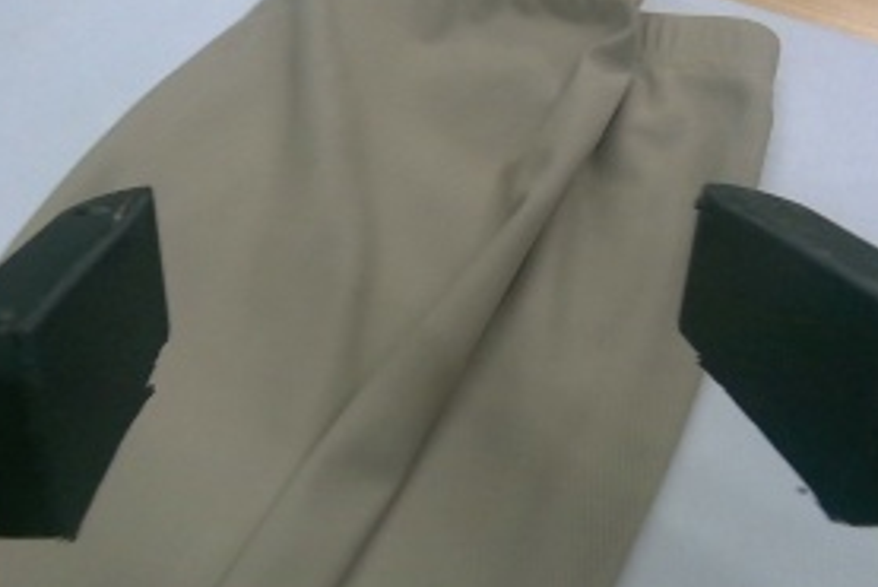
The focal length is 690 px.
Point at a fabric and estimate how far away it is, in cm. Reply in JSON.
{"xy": [426, 153], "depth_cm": 20.8}
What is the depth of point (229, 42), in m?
0.243
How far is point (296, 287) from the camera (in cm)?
18.3
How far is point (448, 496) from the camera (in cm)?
14.9
